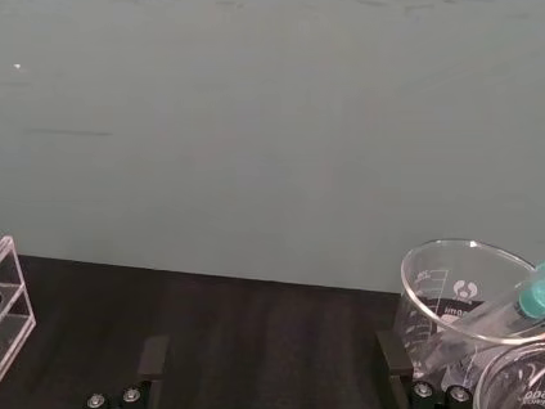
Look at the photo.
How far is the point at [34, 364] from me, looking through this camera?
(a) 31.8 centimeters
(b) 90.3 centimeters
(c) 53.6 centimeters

(a) 31.8 centimeters

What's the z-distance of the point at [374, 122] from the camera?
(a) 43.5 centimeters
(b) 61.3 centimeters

(b) 61.3 centimeters

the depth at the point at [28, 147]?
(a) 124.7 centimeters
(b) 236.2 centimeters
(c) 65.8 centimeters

(c) 65.8 centimeters

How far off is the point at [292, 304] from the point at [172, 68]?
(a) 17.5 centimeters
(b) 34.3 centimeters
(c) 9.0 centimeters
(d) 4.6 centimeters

(b) 34.3 centimeters

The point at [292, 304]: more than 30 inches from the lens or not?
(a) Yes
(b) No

(b) No

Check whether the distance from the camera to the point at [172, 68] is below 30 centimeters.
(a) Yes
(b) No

(b) No

